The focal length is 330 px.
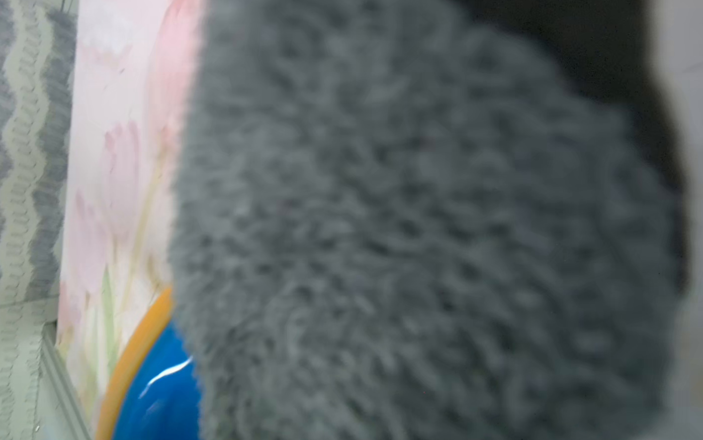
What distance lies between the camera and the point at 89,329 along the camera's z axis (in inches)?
14.11

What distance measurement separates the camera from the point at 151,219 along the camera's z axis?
26.3 centimetres

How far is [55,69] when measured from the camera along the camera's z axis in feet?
1.253

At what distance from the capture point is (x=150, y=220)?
0.868 ft

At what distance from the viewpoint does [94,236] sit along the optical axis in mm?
341

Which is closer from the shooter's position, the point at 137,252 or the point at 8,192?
the point at 137,252

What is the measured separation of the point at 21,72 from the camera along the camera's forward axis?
0.361 m

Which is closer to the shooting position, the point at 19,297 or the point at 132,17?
the point at 132,17

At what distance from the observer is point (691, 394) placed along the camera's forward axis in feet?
0.291

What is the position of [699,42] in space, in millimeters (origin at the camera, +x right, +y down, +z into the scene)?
(88, -42, 83)

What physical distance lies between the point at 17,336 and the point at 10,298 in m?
0.060

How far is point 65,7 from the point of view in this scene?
0.366 meters

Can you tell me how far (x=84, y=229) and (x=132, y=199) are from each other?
0.129 m

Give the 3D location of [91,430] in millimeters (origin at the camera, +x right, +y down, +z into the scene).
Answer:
(-275, 207, 361)

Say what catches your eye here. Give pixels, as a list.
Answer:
- dark grey cloth (421, 249)

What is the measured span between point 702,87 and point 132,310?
360 mm

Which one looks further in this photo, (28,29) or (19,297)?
(19,297)

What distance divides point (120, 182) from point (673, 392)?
1.200ft
